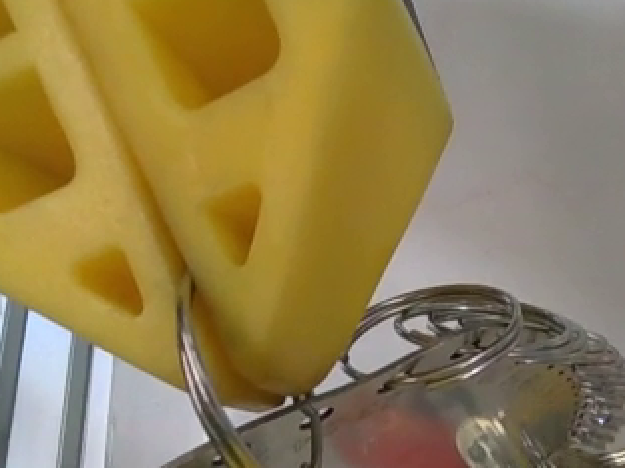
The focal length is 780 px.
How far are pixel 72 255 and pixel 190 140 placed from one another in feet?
0.05

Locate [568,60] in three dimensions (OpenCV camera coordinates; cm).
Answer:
(10.6, -7.2, 31.8)

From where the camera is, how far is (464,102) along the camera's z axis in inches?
12.63

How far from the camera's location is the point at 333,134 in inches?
2.48

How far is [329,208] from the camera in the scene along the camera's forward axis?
0.07 m

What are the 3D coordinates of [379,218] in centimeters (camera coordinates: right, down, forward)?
(0.6, -0.1, 7.2)

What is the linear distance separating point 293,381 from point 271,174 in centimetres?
1.9

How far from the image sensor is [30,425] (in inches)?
11.73

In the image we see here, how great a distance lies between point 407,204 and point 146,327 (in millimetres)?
27

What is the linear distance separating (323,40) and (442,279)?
230mm

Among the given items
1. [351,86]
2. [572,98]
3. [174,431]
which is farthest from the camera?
[572,98]

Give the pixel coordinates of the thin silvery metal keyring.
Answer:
[198,387]

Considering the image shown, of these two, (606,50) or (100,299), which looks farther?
(606,50)

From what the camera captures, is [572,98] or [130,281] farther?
[572,98]

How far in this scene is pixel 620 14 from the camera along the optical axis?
0.32 metres

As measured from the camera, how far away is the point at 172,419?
0.28m

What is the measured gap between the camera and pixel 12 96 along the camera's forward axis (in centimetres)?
7.0

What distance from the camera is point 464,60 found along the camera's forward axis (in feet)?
1.08
